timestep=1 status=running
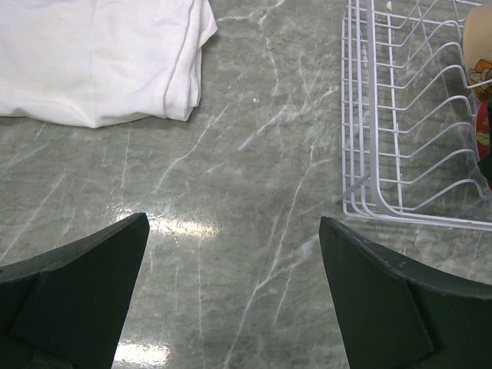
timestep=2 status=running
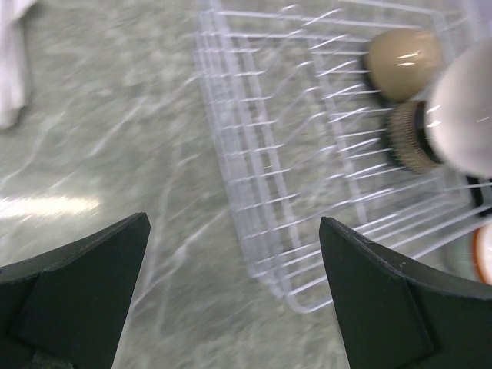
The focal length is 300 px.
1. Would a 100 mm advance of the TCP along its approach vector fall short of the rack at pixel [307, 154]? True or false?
True
